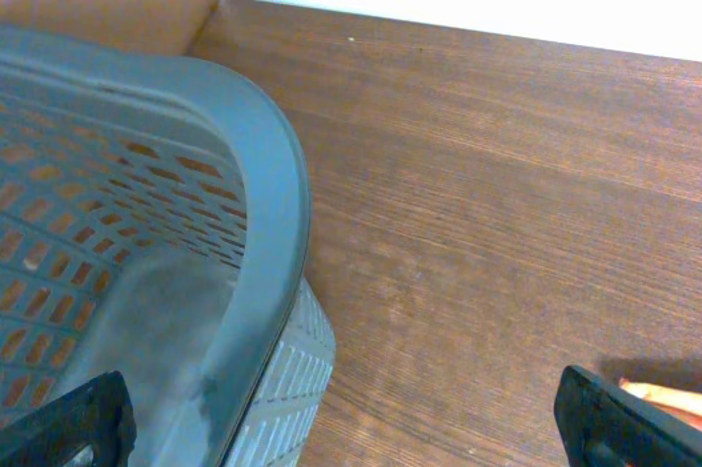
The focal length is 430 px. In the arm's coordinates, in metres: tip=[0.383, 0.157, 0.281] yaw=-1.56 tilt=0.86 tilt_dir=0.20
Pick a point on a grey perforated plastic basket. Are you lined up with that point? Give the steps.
Grey perforated plastic basket: pixel (148, 288)
Going straight down, the gripper lands at: (419, 408)
Offset right in the picture ≈ -0.246 m
Offset up in the picture ≈ 0.106 m
Picture right, in the arm's axes = (cos(yaw), sin(yaw)) = (cos(-1.56), sin(-1.56)) = (0.011, -1.000)
Picture up, in the arm's axes = (-sin(yaw), cos(yaw)) = (1.000, 0.011)
Move = offset right · picture right + offset up · picture up = -0.246 · (0.011, -1.000) + 0.106 · (1.000, 0.011) = (0.103, 0.247) m
Target = tip + move = (0.383, 0.157) + (0.103, 0.247) = (0.486, 0.404) m
Length of the move = √(0.103² + 0.247²) = 0.268 m
Lined up (within 0.02 m)? 0.268 ≥ 0.02, so no
